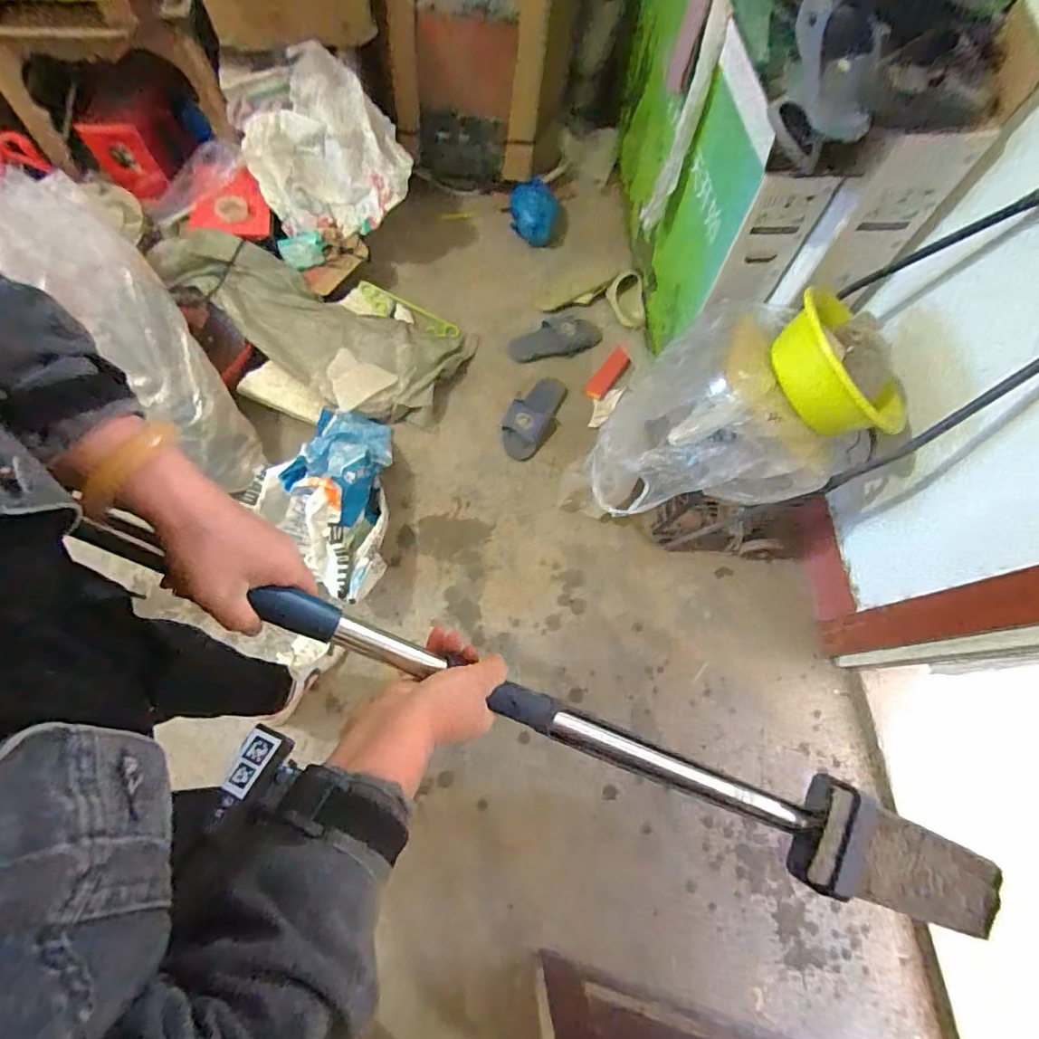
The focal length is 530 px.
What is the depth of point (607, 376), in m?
1.53
